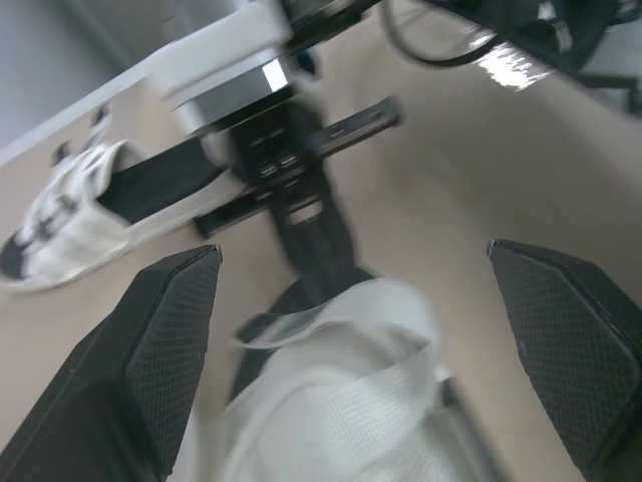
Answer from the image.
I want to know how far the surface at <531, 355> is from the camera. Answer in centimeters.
8.4

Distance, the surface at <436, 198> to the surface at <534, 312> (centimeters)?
17.7

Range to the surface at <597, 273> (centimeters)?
7.3

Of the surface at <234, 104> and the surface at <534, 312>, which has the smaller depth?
surface at <534, 312>

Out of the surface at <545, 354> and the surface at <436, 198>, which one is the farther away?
surface at <436, 198>

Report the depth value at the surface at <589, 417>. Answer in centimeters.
6.6

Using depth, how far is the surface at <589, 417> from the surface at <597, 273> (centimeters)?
2.5

